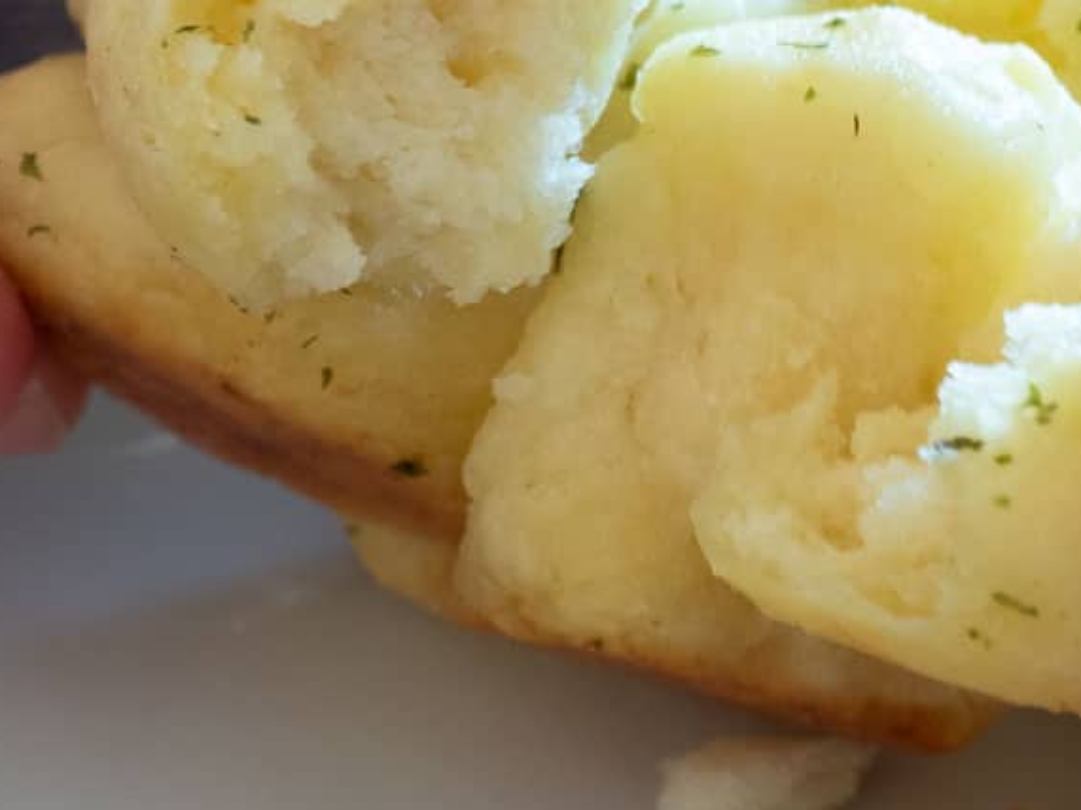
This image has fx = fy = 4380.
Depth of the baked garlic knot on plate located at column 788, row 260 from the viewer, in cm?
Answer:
23.0 cm
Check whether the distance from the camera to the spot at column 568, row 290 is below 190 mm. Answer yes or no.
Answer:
no
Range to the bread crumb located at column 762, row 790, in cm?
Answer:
24.0 cm
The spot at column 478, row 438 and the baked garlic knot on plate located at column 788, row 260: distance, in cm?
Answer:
2.0 cm
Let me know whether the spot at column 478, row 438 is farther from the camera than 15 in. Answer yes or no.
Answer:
no
